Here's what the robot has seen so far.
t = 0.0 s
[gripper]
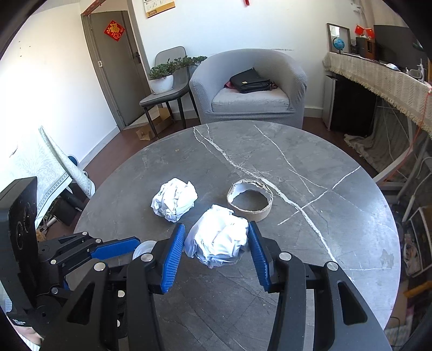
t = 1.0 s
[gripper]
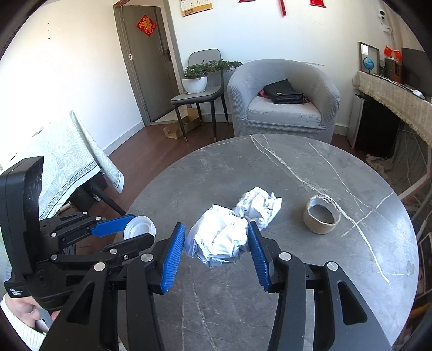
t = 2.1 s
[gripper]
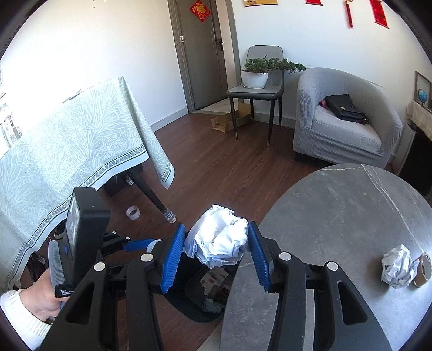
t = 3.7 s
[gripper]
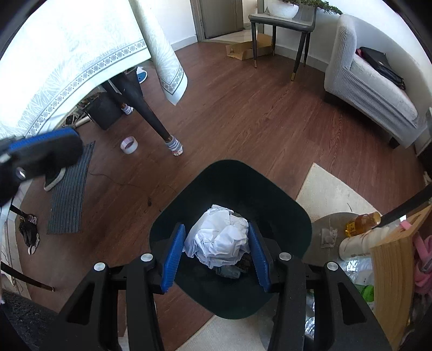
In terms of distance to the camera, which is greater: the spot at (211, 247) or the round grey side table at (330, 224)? The round grey side table at (330, 224).
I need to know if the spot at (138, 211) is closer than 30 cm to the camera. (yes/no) No.
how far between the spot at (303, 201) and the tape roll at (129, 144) Around 79.0 cm.
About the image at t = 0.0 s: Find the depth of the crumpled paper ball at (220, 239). Around 10.0 cm.
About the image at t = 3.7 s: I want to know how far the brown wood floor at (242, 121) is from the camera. Around 72.8 cm.
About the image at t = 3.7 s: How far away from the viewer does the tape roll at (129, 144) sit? Around 70.5 cm.
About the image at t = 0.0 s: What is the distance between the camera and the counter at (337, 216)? Around 14.8 cm.
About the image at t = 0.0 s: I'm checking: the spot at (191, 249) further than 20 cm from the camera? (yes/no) No.
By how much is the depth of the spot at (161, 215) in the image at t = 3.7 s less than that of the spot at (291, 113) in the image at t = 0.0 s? 60.2 cm.
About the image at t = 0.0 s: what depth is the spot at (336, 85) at Around 85.9 cm.
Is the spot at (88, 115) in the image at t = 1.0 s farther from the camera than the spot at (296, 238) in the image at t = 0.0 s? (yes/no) Yes.
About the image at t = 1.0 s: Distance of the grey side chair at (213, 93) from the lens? Around 115.6 cm.
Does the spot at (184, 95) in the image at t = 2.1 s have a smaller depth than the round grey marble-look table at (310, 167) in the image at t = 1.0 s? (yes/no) No.
